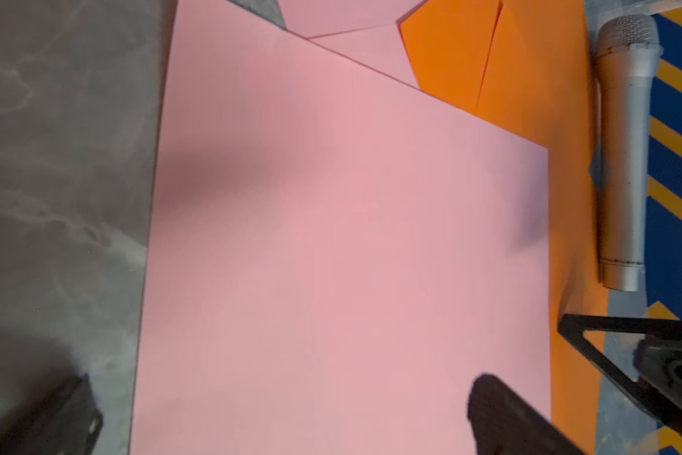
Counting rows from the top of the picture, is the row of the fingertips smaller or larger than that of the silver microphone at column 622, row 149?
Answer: larger
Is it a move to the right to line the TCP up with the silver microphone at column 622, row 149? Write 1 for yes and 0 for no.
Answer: 1
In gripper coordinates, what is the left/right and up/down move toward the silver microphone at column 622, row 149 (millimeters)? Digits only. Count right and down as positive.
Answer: 315, 60
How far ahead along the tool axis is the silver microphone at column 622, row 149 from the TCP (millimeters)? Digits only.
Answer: 275
